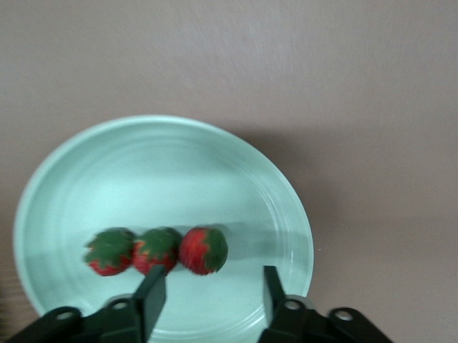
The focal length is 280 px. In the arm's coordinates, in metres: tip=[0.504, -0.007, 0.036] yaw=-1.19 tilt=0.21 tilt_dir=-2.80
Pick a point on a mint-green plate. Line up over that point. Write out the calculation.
Mint-green plate: at (140, 173)
Spot straight below the gripper: (215, 261)
Offset right in the picture ≈ -0.051 m
Offset up in the picture ≈ 0.054 m
Picture right, in the arm's axes = (cos(yaw), sin(yaw)) = (cos(-1.19), sin(-1.19)) = (0.372, -0.928)
Picture up, in the arm's axes = (-sin(yaw), cos(yaw)) = (0.928, 0.372)
Move = offset right * picture right + offset up * picture up = -0.051 * (0.372, -0.928) + 0.054 * (0.928, 0.372) = (0.031, 0.067) m
Goal = tip + move = (0.504, -0.007) + (0.031, 0.067) = (0.535, 0.060) m
Distance to move = sqrt(0.031^2 + 0.067^2) = 0.074 m
Lined up to begin with (within 0.02 m)? 0.074 >= 0.02, so no
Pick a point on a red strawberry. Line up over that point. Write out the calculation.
Red strawberry: at (204, 246)
Spot straight below the gripper: (215, 261)
Offset right in the picture ≈ -0.007 m
Offset up in the picture ≈ 0.010 m
Picture right, in the arm's axes = (cos(yaw), sin(yaw)) = (cos(-1.19), sin(-1.19)) = (0.372, -0.928)
Picture up, in the arm's axes = (-sin(yaw), cos(yaw)) = (0.928, 0.372)
Move = offset right * picture right + offset up * picture up = -0.007 * (0.372, -0.928) + 0.010 * (0.928, 0.372) = (0.007, 0.010) m
Goal = tip + move = (0.504, -0.007) + (0.007, 0.010) = (0.511, 0.003) m
Distance to move = sqrt(0.007^2 + 0.010^2) = 0.012 m
Lined up to begin with (within 0.02 m)? 0.012 < 0.02, so yes
